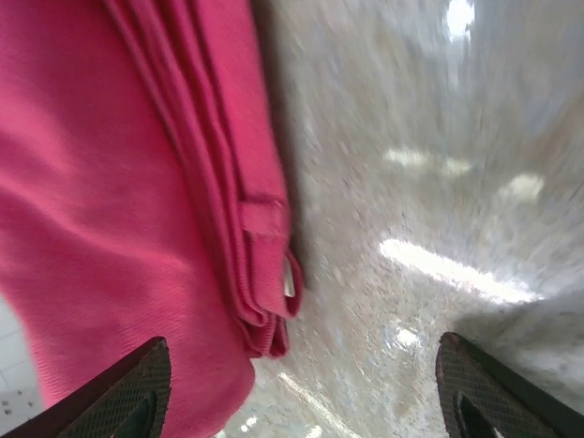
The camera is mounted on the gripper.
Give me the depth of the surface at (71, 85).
Close to 0.100 meters.

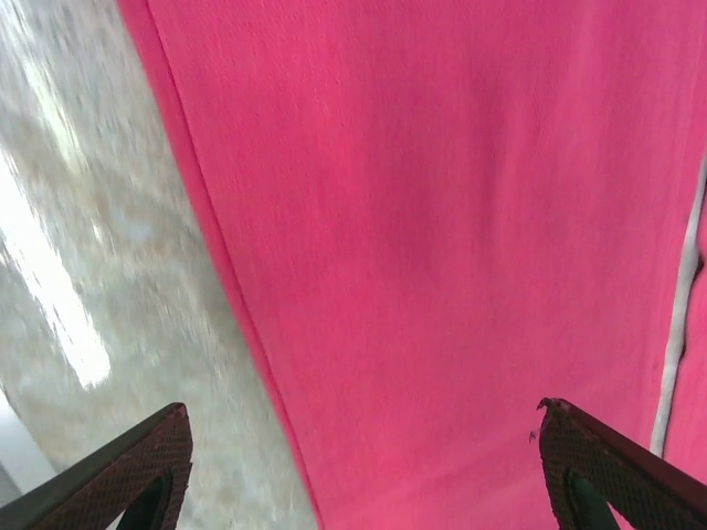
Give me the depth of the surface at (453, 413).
Close to 0.206 meters.

